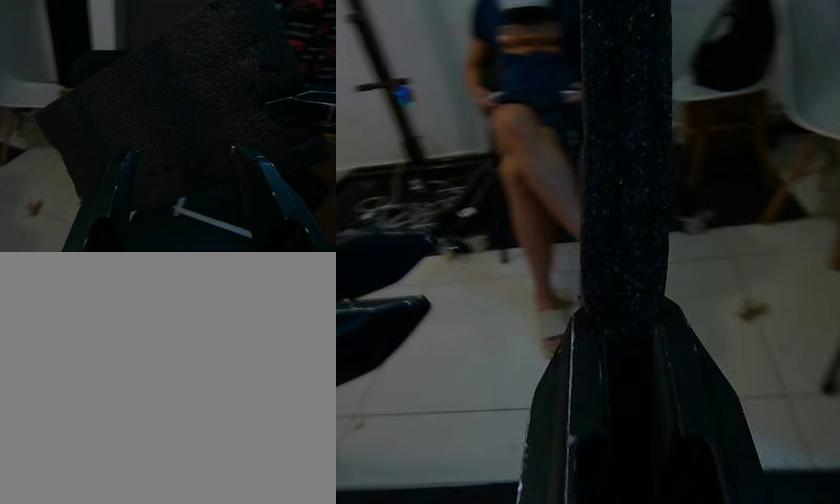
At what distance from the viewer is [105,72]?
0.196m

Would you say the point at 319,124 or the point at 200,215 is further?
the point at 200,215

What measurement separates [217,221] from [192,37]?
0.978 meters

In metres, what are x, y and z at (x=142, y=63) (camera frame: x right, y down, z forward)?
(-0.025, -0.052, 0.185)

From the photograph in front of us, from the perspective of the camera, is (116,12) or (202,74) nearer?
(202,74)

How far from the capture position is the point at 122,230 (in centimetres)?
7.5

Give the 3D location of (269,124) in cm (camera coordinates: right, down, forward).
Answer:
(7.6, 0.0, 16.5)

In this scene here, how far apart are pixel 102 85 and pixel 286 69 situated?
0.154 meters

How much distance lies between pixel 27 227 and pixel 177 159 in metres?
1.008

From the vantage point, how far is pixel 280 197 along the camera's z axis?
7.1 centimetres

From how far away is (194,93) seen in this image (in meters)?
0.176

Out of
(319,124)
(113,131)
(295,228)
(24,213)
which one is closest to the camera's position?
(295,228)

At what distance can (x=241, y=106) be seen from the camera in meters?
0.167

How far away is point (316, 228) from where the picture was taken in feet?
0.210

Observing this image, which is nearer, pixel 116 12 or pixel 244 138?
pixel 244 138

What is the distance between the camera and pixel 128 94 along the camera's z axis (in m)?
0.196

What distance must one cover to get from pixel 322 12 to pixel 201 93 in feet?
3.909

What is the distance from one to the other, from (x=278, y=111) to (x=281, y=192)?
0.103 metres

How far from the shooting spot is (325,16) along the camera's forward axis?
1.010m

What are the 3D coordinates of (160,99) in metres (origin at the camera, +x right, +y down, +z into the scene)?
(-0.009, -0.022, 0.187)

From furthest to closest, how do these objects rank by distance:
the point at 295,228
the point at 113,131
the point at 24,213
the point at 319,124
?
1. the point at 24,213
2. the point at 113,131
3. the point at 319,124
4. the point at 295,228

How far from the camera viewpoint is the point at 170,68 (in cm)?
17.8

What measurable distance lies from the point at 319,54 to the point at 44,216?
1513 mm
